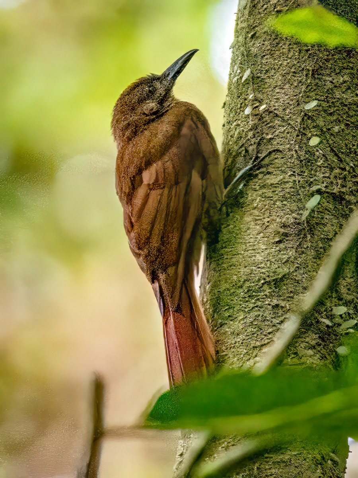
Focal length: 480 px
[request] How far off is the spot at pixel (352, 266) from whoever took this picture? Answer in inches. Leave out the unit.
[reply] 8.8
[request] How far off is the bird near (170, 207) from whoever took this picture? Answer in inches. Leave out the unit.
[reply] 10.8
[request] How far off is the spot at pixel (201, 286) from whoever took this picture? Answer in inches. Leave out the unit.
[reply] 10.8
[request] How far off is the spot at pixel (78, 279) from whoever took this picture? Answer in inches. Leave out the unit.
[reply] 11.1
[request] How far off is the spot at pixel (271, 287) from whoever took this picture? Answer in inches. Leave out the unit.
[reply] 9.5
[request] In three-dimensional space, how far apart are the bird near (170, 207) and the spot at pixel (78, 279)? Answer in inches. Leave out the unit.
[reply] 2.7
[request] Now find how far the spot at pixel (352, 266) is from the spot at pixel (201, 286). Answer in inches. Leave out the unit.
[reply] 3.4
